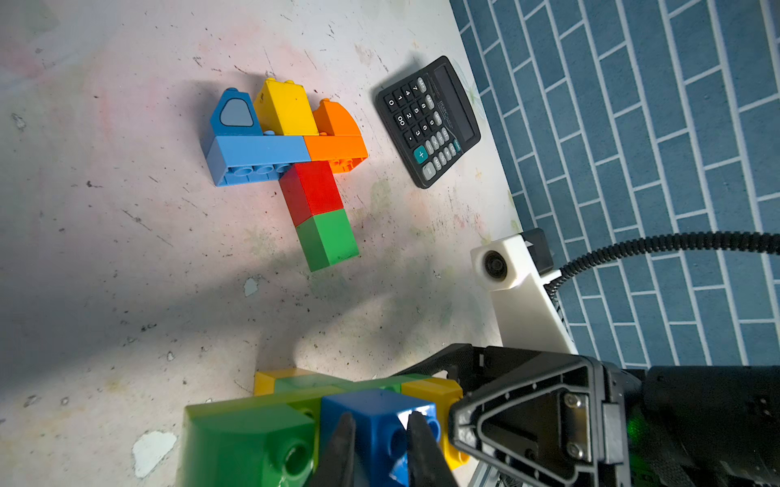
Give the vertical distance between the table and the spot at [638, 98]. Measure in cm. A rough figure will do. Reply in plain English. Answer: It's 20 centimetres up.
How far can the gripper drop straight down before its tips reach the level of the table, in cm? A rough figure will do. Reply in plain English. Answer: The drop is 13 centimetres.
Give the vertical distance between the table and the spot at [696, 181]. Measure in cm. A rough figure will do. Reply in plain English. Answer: Its height is 24 centimetres.
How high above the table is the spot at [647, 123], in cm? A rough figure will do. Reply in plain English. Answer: It's 21 centimetres up.
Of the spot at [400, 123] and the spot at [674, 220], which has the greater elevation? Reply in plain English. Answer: It's the spot at [674, 220].
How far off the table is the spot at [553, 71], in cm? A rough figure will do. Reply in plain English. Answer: Its height is 11 centimetres.
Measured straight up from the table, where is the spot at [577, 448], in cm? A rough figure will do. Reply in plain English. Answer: It's 17 centimetres up.
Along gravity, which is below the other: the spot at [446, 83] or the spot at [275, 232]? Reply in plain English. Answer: It's the spot at [275, 232].
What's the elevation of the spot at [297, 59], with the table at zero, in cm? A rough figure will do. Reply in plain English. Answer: Its height is 0 centimetres.
